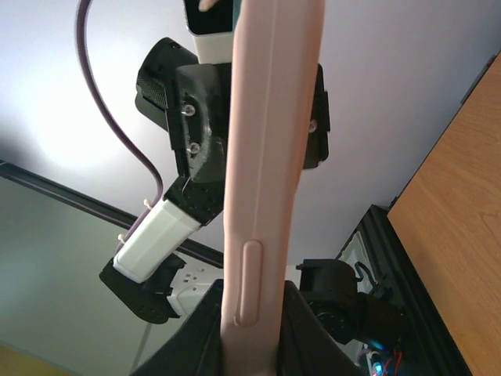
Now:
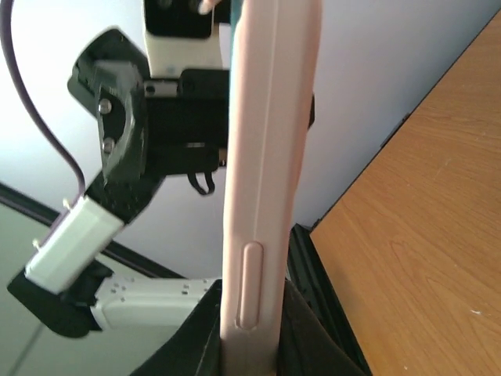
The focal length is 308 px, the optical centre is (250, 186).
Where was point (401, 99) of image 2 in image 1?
[482, 41]
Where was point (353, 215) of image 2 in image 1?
[433, 188]
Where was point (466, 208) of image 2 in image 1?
out of view
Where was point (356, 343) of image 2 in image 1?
[448, 334]
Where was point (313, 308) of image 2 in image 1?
[396, 295]
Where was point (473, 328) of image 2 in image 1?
out of view
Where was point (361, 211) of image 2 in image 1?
[442, 182]
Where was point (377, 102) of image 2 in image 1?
[450, 52]
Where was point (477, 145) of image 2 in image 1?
out of view
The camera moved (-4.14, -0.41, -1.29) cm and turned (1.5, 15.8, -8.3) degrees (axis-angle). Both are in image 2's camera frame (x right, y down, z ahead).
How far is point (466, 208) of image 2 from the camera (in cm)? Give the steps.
Match in image 1: out of view, so can't triangulate
Depth ≈ 36.3 cm
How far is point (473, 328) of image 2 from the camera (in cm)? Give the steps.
Match in image 1: out of view, so can't triangulate
Depth ≈ 28.7 cm
